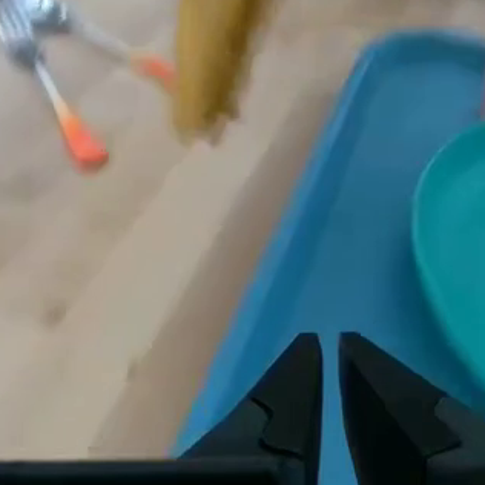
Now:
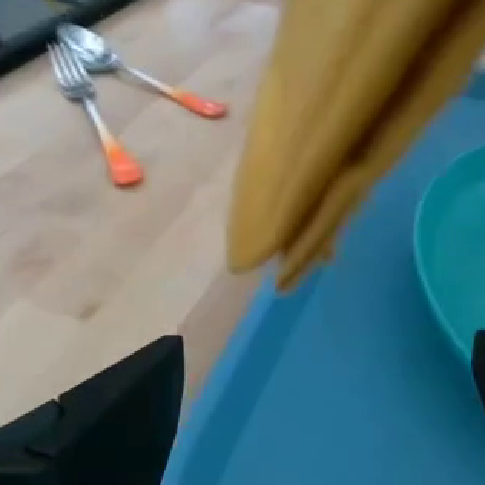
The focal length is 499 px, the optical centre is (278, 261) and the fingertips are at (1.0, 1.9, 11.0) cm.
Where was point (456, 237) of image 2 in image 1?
[453, 223]
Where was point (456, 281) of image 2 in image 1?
[453, 271]
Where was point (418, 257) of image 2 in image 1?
[416, 242]
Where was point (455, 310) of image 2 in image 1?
[456, 303]
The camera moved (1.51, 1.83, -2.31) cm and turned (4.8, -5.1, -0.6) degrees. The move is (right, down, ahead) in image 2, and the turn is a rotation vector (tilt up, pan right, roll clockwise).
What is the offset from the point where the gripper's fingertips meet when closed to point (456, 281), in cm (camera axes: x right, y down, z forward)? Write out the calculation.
In image 1: (453, 271)
Lens distortion: small
With the camera's turn undone = (453, 271) rotated by (-4.8, 5.1, 0.6) degrees = (505, 316)
Parallax in x = 505 - 456 = 49 px
Pixels from centre = 505 - 278 = 227 px
Depth = (focal length · move right - pixels from centre · move ahead) / parallax = (499 · 1.51 - 227 · (-2.31)) / 49 = (753.49 - (-524.37)) / 49 = 1277.86 / 49 = 26.1 cm
Right of the camera = (x - centre x) · depth / focal length = (456 - 278) · 26.1 / 499 = 9.3 cm
Down from the camera = (y - centre y) · depth / focal length = (281 - 261) · 26.1 / 499 = 1.0 cm
From the fingertips = (right, down, depth) - fingertips = (9.3, 1.0, 26.1) - (1.0, 1.9, 11.0) = (8.3, -0.9, 15.1) cm
Would closing now pinch that exact spot? no
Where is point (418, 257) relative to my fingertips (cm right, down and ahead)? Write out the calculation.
In image 1: (416, 242)
Lens distortion: small
With the camera's turn undone = (416, 242) rotated by (-4.8, 5.1, 0.6) degrees = (465, 286)
Parallax in x = 465 - 418 = 47 px
Pixels from centre = 465 - 278 = 187 px
Depth = (focal length · move right - pixels from centre · move ahead) / parallax = (499 · 1.51 - 187 · (-2.31)) / 47 = (753.49 - (-431.97)) / 47 = 1185.46 / 47 = 25.2 cm
Right of the camera = (x - centre x) · depth / focal length = (418 - 278) · 25.2 / 499 = 7.1 cm
Down from the camera = (y - centre y) · depth / focal length = (257 - 261) · 25.2 / 499 = -0.2 cm
From the fingertips = (right, down, depth) - fingertips = (7.1, -0.2, 25.2) - (1.0, 1.9, 11.0) = (6.1, -2.1, 14.2) cm
Would closing now pinch that exact spot? no
